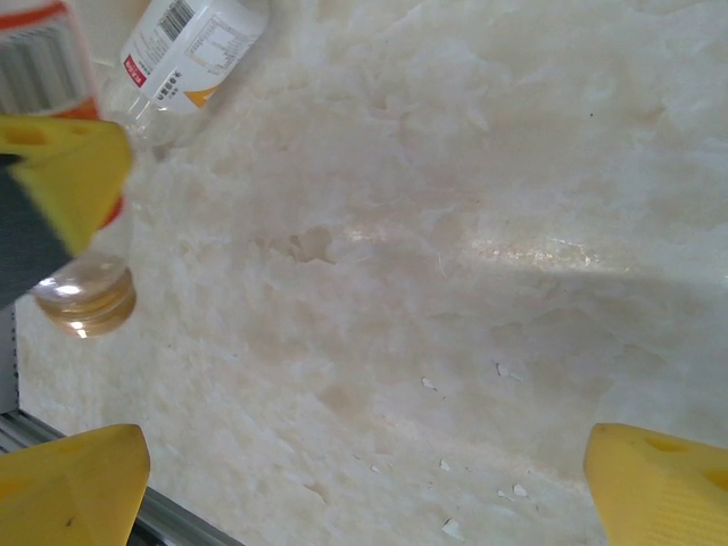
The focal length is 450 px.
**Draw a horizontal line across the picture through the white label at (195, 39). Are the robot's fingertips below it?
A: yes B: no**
A

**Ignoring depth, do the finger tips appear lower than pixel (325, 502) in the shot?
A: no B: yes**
A

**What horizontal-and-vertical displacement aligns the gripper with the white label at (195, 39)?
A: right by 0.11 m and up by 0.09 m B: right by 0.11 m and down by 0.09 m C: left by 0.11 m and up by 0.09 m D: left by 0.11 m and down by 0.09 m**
C

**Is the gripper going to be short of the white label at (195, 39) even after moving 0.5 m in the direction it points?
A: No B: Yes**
A

